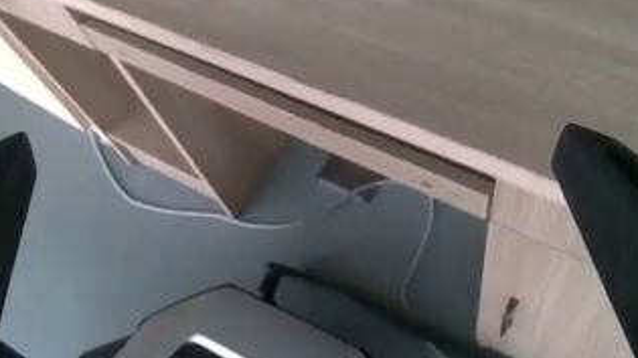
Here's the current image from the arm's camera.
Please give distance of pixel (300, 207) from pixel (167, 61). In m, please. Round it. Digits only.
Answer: 0.6
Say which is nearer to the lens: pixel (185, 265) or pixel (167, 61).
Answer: pixel (167, 61)
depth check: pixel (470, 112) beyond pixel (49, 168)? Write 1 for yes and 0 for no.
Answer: 0
